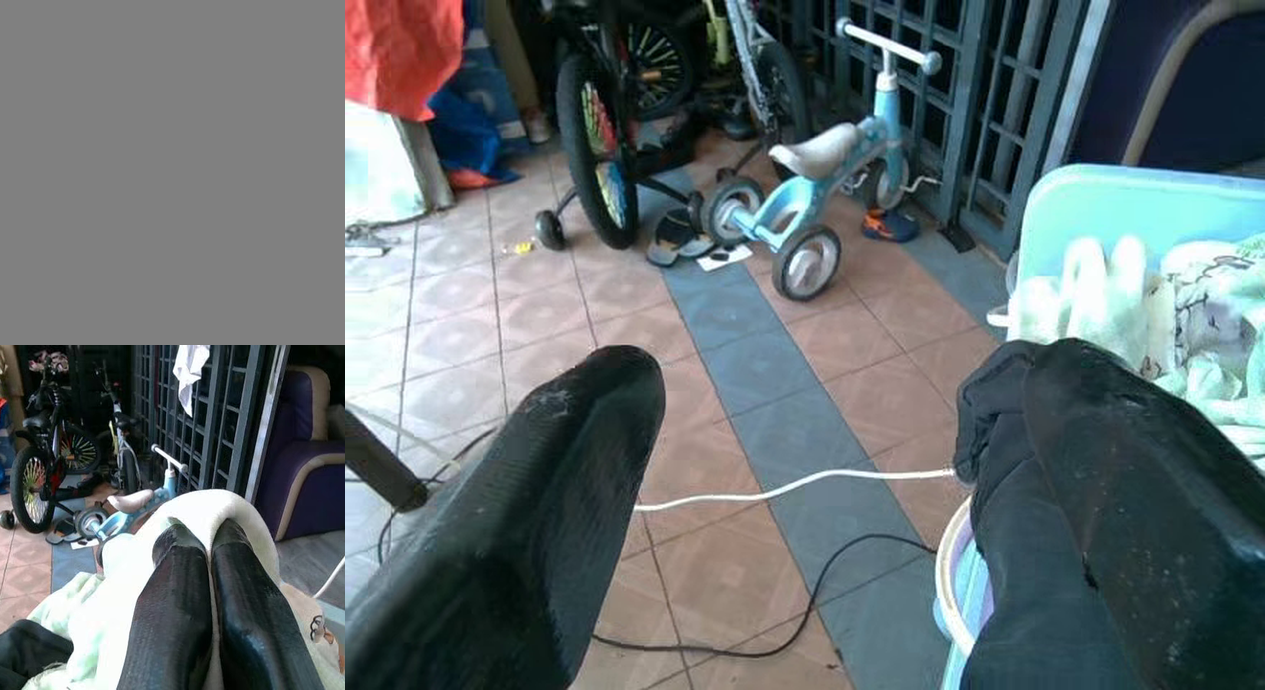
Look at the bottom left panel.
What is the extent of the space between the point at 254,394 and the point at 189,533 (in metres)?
1.101

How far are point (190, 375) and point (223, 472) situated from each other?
422 millimetres

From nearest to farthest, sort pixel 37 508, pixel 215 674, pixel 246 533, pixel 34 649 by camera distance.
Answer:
pixel 215 674 < pixel 246 533 < pixel 34 649 < pixel 37 508

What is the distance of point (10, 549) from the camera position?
4.575 ft

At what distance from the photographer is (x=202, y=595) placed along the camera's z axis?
0.063 m

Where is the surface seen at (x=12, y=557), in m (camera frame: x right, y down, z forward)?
(-0.733, 0.182, 1.351)

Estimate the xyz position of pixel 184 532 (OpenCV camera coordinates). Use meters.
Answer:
(0.004, 0.004, 0.083)

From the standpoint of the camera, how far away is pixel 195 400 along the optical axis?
1.309m

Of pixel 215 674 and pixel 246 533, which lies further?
pixel 246 533

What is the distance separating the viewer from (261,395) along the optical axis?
1067 mm

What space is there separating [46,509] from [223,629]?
1626 mm

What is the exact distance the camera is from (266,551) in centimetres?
10.7

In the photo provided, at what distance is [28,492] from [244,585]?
1541 millimetres

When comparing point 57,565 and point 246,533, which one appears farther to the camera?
point 57,565

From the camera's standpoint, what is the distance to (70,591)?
1.073ft

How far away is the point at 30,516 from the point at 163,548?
4.830ft

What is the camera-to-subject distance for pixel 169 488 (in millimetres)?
1438

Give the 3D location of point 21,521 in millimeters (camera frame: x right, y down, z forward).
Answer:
(-688, 17, 1337)

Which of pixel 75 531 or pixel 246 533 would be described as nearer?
pixel 246 533

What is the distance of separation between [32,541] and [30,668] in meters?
1.300

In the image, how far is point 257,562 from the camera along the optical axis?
2.77 inches

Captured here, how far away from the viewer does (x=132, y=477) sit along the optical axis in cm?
151.1

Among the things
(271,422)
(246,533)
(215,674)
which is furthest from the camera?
(271,422)
